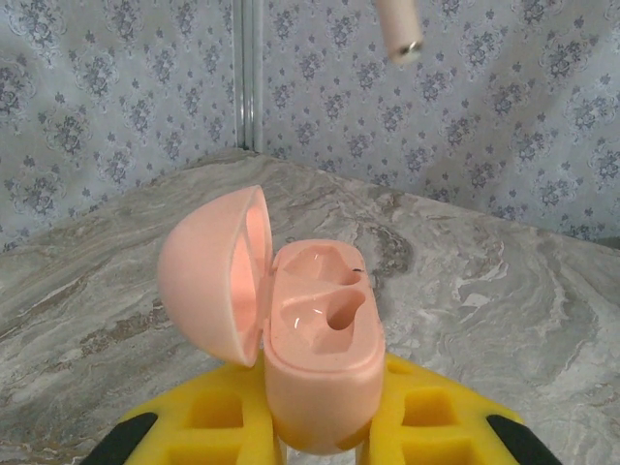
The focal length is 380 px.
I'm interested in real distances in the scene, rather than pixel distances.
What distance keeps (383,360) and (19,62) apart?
0.537 m

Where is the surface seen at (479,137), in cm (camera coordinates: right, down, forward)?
(27.6, -16.1, 63.5)

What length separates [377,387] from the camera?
6.0 centimetres

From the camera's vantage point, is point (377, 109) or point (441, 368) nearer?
point (441, 368)

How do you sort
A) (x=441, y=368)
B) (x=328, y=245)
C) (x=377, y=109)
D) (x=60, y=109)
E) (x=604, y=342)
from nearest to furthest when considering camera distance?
1. (x=328, y=245)
2. (x=441, y=368)
3. (x=604, y=342)
4. (x=60, y=109)
5. (x=377, y=109)

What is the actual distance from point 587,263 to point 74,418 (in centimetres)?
60.0

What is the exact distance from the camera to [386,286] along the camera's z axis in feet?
1.426

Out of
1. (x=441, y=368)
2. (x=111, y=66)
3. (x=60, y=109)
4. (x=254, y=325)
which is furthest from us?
(x=111, y=66)

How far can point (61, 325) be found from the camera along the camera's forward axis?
1.148 feet

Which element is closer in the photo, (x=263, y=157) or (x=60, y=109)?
(x=60, y=109)

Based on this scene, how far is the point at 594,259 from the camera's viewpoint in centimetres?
51.5

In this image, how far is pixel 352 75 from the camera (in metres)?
0.684

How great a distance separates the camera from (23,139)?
1.455 ft

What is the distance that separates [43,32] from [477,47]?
0.583 m

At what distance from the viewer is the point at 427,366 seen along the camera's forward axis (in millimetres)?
342

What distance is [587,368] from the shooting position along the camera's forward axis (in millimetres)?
354

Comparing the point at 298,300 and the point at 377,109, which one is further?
the point at 377,109

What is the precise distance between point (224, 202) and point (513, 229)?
0.589 metres

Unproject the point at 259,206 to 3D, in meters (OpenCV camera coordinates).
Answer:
(-0.012, -0.006, 0.085)

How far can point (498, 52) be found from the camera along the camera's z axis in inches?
22.40

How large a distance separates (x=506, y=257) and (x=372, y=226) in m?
0.182

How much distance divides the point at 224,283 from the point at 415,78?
0.669 meters

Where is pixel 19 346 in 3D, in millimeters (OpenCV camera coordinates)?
(-256, 98, 327)
